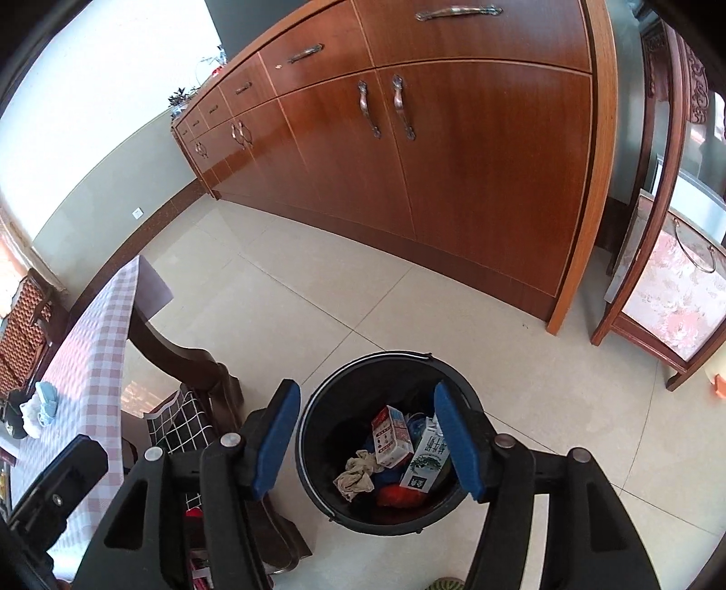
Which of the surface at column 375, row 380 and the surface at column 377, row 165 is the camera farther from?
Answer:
The surface at column 377, row 165
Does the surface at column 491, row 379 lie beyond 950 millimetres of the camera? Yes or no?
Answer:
No
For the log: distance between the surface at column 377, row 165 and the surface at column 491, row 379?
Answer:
549 millimetres
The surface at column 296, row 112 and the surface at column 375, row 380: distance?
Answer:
703 millimetres
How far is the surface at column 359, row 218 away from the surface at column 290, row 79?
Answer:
469 millimetres
